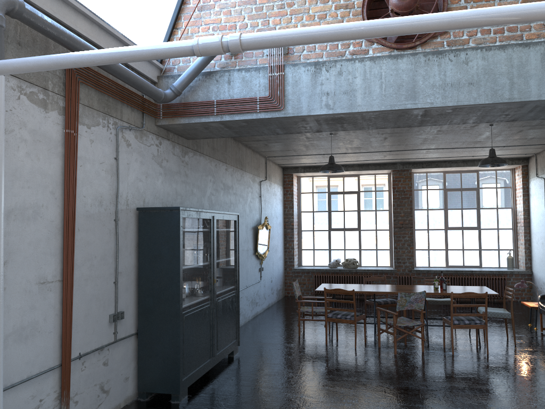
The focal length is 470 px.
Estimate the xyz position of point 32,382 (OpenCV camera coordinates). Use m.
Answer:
(-2.05, 1.52, 4.04)

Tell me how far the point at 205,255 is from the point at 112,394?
208 cm

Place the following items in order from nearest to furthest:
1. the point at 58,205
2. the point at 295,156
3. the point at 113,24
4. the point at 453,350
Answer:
the point at 58,205 < the point at 113,24 < the point at 453,350 < the point at 295,156

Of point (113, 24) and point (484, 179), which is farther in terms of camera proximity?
point (484, 179)

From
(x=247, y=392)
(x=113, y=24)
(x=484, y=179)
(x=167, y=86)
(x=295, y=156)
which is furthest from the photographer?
(x=484, y=179)

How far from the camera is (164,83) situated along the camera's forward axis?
632 cm

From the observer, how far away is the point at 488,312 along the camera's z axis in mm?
8171

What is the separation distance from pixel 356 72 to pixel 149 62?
2.66 meters

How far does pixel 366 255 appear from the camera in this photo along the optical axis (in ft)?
47.7

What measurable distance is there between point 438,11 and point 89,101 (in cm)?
430

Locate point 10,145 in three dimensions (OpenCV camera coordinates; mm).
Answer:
(-2140, -484, 3853)

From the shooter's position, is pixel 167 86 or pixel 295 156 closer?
pixel 167 86

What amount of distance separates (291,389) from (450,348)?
11.0ft

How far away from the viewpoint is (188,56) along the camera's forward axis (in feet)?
9.26

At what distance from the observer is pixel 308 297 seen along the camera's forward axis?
939cm

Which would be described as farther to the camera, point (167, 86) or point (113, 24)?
point (167, 86)

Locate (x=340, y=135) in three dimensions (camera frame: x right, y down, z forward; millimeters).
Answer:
(1376, -1397, 9495)

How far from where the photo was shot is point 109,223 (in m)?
5.22

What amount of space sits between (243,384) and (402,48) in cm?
467

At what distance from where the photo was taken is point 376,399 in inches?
219

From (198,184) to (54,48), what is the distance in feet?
12.0

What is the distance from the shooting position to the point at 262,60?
6128 mm

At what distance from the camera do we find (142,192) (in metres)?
5.95
